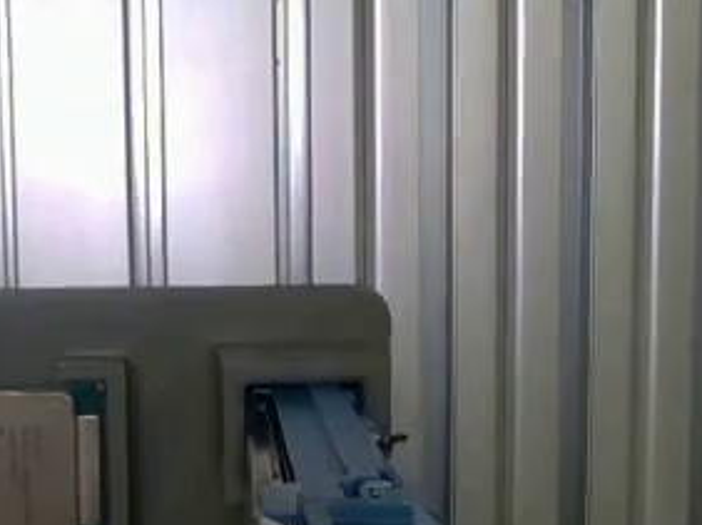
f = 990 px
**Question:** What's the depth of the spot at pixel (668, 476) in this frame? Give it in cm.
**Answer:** Somewhere near 29 cm.

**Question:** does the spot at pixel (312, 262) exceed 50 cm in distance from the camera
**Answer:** No

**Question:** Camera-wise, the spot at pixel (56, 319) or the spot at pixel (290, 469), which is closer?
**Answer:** the spot at pixel (290, 469)

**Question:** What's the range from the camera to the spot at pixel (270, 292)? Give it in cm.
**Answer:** The depth is 26 cm.

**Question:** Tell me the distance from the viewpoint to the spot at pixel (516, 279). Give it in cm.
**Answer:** 28 cm from the camera.

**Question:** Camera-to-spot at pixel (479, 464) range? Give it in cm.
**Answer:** It's roughly 28 cm from the lens.

